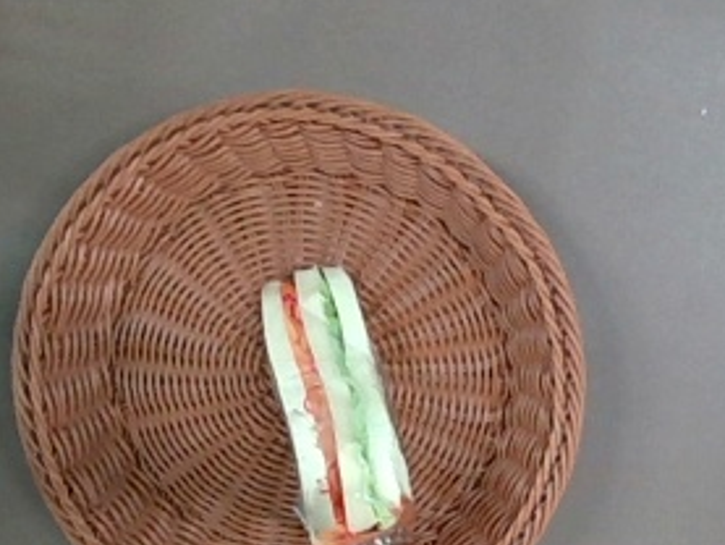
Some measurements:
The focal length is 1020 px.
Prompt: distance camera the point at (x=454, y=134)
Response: About 0.556 m

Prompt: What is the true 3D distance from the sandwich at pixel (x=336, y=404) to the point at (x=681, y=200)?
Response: About 0.218 m

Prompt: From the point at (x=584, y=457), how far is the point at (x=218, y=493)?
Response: About 0.208 m

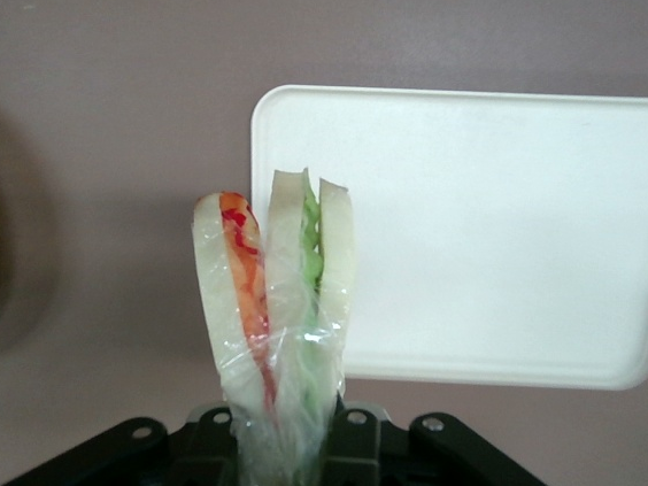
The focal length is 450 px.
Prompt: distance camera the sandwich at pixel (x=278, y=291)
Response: About 0.134 m

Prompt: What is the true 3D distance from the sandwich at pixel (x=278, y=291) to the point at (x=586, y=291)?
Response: About 0.386 m

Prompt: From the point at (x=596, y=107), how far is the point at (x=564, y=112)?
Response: About 0.027 m

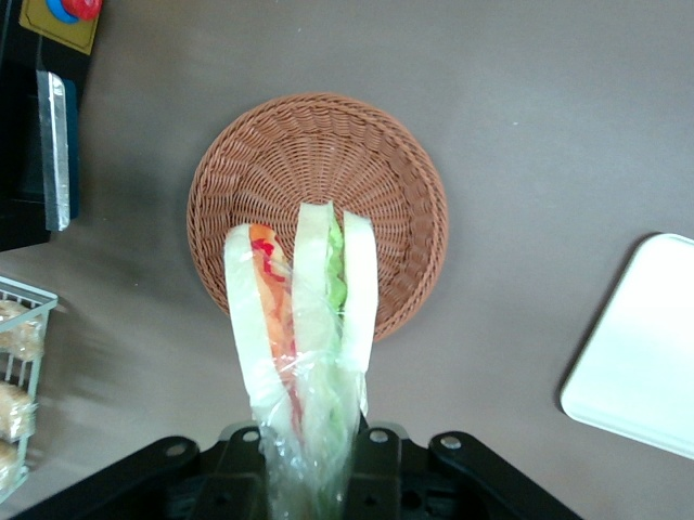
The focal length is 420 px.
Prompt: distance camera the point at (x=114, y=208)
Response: About 0.529 m

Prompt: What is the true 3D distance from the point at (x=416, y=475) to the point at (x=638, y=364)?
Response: About 0.565 m

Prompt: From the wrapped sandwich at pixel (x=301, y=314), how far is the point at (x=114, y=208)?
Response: About 0.494 m

